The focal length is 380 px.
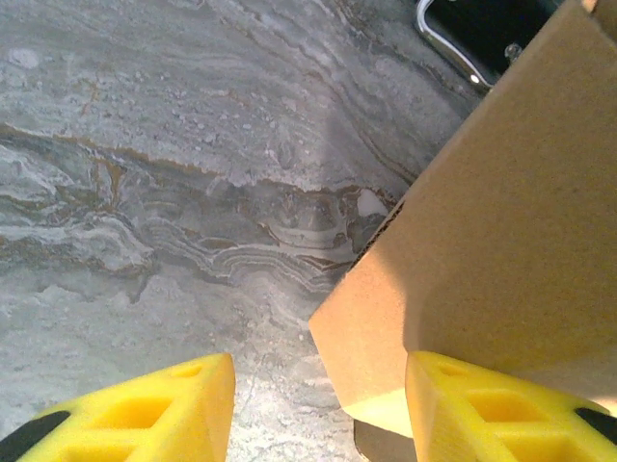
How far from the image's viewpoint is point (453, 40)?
1.096 ft

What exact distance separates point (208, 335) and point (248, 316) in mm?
19

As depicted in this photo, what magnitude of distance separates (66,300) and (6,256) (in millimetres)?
26

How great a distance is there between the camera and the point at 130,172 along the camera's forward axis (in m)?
0.17

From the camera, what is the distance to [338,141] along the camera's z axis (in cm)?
22.9

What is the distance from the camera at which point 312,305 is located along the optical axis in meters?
0.18

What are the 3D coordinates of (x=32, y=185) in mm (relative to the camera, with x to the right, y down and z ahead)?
(-109, -18, 146)

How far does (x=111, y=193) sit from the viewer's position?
0.16 m

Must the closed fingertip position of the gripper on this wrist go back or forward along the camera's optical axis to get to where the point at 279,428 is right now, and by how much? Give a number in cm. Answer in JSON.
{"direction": "forward", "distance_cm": 6.2}

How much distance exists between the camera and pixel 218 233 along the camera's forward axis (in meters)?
0.17

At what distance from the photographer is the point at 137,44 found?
189 mm

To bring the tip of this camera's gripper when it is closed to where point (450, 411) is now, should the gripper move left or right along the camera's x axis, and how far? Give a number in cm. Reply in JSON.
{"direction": "right", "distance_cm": 2.2}

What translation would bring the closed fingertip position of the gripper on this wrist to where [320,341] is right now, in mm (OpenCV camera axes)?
(2, 11, 66)

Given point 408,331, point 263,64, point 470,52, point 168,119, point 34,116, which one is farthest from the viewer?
point 470,52

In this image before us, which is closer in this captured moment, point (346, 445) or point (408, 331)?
point (408, 331)

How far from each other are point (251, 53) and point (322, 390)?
0.618 feet

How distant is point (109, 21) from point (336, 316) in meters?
0.18

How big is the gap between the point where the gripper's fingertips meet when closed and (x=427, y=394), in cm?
2.8

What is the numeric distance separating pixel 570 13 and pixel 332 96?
0.611ft

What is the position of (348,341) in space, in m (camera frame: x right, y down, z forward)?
(0.013, 0.040, 0.139)

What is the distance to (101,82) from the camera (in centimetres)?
17.3

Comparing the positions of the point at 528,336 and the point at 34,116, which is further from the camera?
the point at 34,116

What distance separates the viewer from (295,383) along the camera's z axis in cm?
16.5

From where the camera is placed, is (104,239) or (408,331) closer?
(408,331)

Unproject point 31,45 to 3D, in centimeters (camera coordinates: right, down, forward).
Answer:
(-12.4, -8.2, 16.5)

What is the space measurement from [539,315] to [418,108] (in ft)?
0.76

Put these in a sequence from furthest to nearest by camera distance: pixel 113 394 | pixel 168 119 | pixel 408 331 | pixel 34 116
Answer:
pixel 168 119, pixel 34 116, pixel 408 331, pixel 113 394
